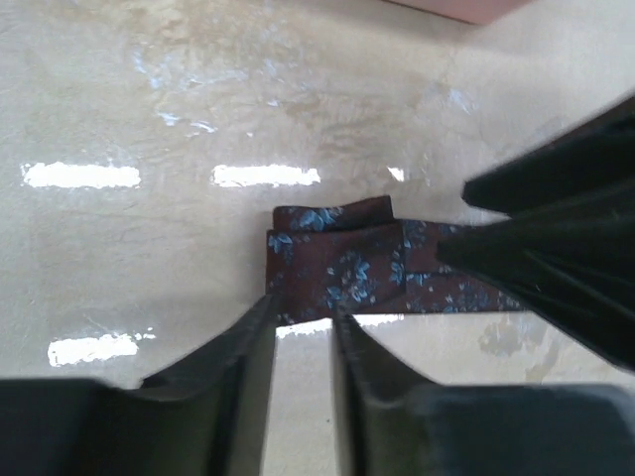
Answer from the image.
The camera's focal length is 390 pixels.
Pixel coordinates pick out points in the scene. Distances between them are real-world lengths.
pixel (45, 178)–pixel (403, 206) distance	0.19 metres
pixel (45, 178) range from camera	0.18 metres
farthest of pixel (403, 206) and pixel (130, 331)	pixel (403, 206)
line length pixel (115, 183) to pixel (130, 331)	0.07 metres
